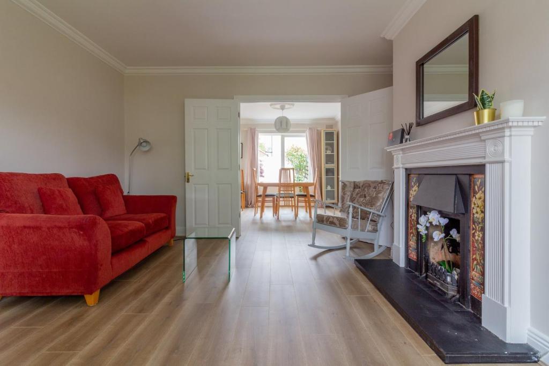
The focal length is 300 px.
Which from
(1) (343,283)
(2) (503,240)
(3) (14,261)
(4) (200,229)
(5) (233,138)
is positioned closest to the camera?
(2) (503,240)

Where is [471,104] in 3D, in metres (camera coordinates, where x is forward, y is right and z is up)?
(1.96, 1.30, 0.52)

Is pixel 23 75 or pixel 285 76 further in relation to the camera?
pixel 285 76

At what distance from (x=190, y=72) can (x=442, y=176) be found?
376cm

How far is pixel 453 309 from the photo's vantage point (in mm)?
1897

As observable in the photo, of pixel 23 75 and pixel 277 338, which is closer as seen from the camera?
pixel 277 338

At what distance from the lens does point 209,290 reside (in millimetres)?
2367

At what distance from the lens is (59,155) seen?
3.19m

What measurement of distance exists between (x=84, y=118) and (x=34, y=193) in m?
1.50

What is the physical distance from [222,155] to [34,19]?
246 cm

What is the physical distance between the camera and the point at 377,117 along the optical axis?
12.7 feet

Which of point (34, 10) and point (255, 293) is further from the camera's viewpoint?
point (34, 10)

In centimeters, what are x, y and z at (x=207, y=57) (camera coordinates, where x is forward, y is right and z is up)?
(405, -91, 172)

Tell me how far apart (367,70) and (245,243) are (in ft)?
10.0

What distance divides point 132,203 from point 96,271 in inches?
69.3

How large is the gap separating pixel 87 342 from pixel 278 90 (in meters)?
3.77

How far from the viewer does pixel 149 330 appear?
1.75 m

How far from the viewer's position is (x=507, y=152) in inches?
60.3

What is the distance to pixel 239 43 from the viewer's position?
11.9 feet

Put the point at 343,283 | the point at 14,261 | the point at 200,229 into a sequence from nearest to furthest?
1. the point at 14,261
2. the point at 343,283
3. the point at 200,229

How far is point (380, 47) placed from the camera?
3.76 m

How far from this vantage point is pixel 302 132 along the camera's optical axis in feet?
28.5

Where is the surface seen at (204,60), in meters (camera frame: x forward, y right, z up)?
(4.18, -0.99, 1.72)
